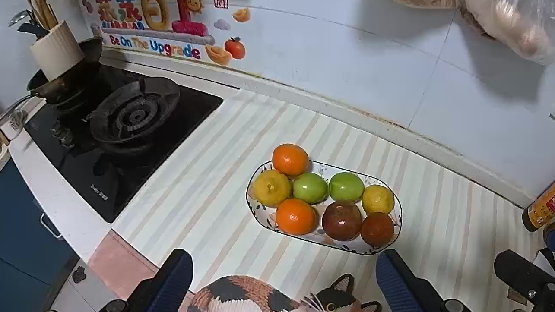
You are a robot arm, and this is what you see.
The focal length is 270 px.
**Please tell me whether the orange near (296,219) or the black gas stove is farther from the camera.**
black gas stove

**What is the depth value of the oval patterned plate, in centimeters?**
44.8

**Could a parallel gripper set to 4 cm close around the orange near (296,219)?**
No

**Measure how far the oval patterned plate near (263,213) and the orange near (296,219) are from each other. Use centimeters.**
7.3

